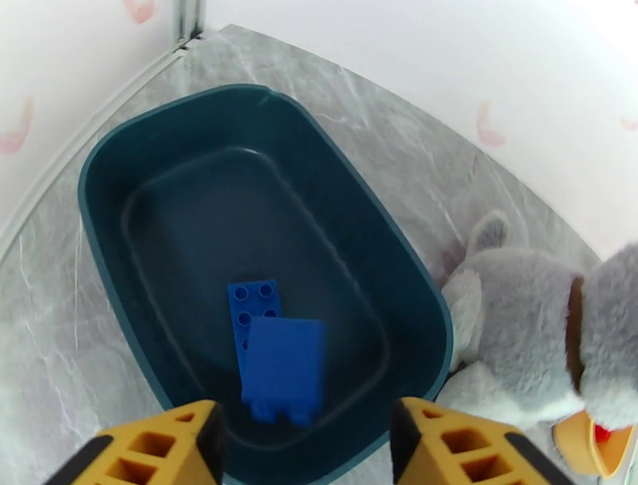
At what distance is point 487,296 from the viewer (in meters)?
0.199

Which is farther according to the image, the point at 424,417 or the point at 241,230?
the point at 241,230

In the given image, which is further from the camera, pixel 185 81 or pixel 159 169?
pixel 185 81

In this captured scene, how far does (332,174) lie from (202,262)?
0.108 meters

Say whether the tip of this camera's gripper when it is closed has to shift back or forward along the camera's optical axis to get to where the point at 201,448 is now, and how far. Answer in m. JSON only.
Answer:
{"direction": "back", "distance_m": 0.020}

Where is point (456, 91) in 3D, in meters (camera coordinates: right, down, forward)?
(0.168, -0.181, 0.321)

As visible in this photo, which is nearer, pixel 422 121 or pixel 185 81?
pixel 185 81

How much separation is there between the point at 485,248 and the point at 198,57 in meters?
0.355

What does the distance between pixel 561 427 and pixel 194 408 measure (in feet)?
1.173

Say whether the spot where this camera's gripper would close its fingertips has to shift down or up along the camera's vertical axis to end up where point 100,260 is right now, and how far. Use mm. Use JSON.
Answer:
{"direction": "up", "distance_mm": 43}

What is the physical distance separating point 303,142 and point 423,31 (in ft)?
0.666

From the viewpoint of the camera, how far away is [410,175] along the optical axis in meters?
0.312

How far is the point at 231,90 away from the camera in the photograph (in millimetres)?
216

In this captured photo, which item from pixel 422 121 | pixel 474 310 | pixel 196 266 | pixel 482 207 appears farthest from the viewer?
pixel 422 121

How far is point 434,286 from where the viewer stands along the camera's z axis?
0.190 meters

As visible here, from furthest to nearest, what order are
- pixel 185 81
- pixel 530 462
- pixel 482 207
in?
pixel 482 207 → pixel 185 81 → pixel 530 462

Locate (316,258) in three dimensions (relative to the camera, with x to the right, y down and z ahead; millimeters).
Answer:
(5, 5, 248)

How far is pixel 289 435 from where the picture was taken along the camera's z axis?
0.197 m

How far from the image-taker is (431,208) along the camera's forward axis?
0.302 m

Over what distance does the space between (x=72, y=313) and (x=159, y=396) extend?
0.116 metres

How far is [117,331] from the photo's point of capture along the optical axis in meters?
0.196

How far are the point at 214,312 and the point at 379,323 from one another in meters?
0.116

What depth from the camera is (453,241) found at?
0.294 m

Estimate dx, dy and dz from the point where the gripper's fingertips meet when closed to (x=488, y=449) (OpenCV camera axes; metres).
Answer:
(0.038, -0.004, -0.034)

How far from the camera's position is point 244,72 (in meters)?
0.318

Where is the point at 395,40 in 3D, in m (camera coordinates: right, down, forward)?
(0.094, -0.230, 0.303)

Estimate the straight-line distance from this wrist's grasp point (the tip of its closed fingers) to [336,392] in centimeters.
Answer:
13.4
